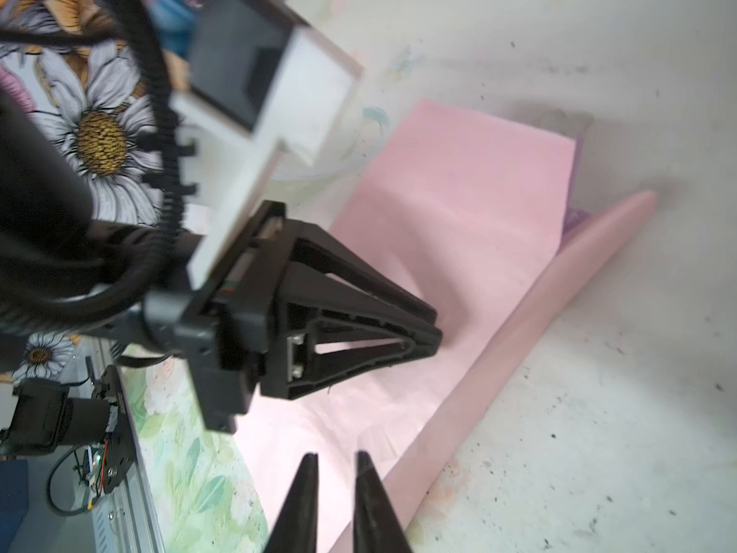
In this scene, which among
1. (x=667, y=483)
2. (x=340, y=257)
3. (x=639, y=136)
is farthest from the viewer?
(x=639, y=136)

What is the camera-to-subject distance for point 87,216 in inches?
4.52

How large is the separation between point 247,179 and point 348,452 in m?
0.137

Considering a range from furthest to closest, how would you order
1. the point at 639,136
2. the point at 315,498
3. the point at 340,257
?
the point at 639,136, the point at 340,257, the point at 315,498

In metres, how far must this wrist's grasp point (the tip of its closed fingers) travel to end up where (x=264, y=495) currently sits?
0.131

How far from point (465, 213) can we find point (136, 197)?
69.7 cm

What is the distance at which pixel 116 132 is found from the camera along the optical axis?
21.50 inches

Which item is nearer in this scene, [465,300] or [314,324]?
[314,324]

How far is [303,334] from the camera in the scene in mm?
134

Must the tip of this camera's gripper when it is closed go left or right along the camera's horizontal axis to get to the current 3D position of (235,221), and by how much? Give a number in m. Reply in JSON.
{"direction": "left", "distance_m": 0.035}

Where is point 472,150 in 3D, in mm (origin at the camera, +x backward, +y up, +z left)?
(-191, 67, -59)

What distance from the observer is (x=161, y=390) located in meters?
0.407

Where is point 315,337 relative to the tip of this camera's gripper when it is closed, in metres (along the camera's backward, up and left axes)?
(-0.054, 0.028, 0.014)

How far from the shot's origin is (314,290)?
0.122 metres

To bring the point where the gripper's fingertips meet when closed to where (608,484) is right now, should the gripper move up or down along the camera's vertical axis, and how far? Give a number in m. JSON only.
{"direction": "down", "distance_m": 0.049}

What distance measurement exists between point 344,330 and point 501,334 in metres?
0.077

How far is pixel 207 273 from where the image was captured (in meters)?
0.112

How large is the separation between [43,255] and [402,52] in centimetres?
39.9

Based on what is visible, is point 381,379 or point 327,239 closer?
point 327,239

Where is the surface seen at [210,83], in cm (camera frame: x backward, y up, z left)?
(-8.6, 5.1, 4.6)

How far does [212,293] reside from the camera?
106 mm

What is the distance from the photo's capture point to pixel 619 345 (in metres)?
0.195

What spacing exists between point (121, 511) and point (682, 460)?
565 millimetres

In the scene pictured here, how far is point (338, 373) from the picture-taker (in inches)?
5.85

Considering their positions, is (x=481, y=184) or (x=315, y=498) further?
(x=481, y=184)

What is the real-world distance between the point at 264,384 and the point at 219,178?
8.6 cm

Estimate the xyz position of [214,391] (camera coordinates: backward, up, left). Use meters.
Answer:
(-0.108, -0.040, 0.058)
